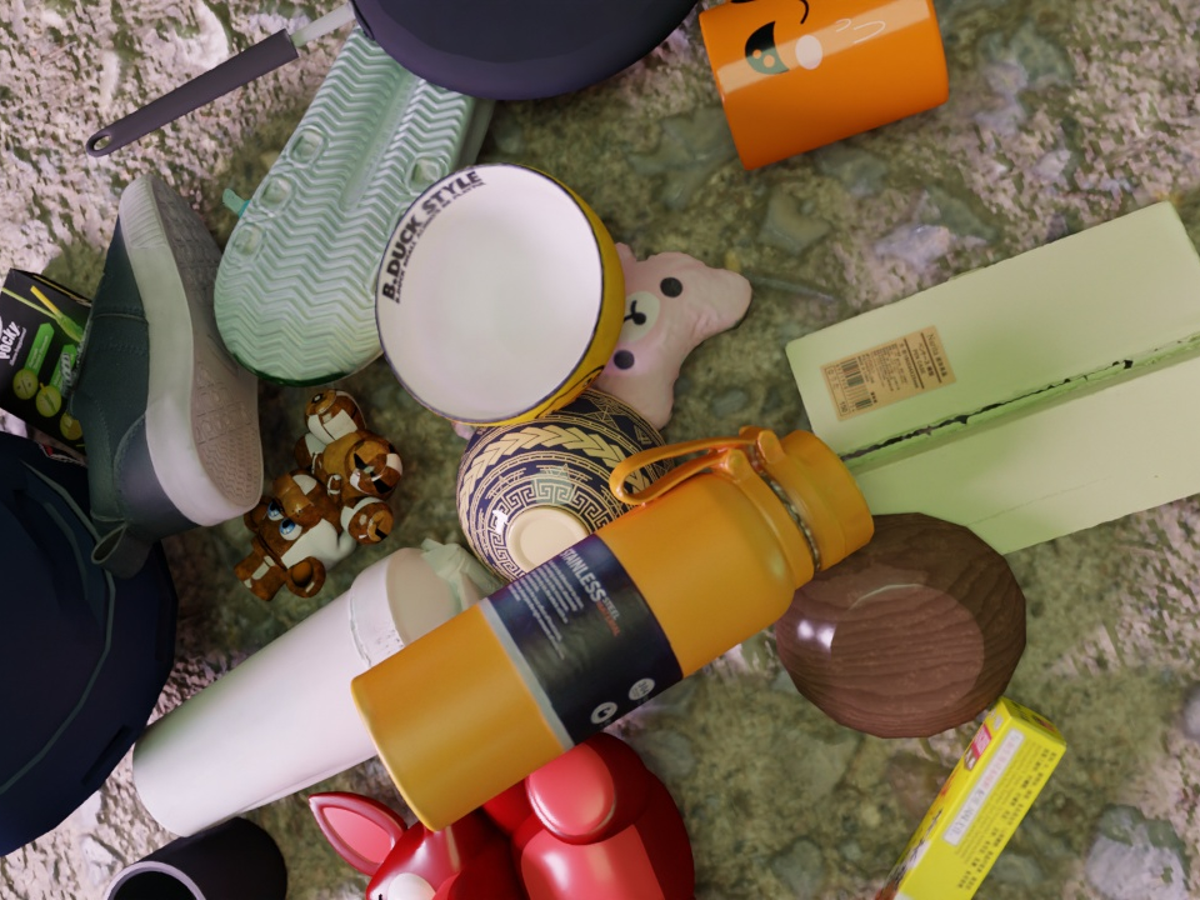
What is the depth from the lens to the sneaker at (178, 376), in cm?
60.5
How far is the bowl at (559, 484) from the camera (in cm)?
56.5
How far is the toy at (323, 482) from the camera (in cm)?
62.6
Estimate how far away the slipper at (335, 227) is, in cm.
61.0
